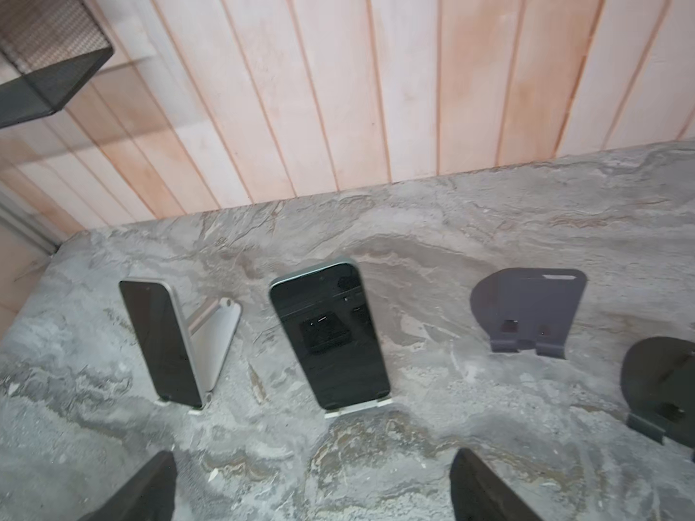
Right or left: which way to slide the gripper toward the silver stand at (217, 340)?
Left.

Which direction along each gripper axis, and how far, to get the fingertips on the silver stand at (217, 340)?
11.5 centimeters to the left, 15.9 centimeters down, 27.5 centimeters forward.

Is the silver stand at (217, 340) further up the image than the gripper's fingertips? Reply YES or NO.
YES.

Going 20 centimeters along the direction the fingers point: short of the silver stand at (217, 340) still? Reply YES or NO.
YES.

